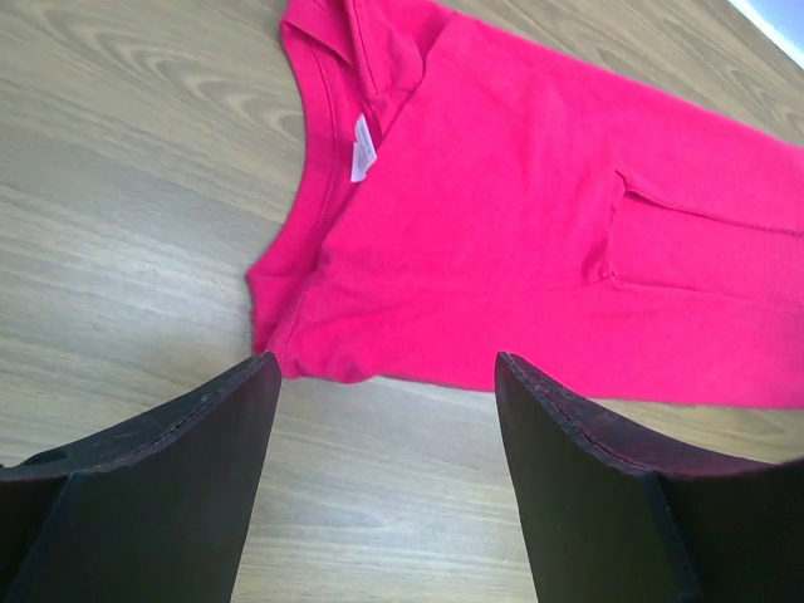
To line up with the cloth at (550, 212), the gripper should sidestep right.
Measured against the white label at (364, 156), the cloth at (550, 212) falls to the right in the image.
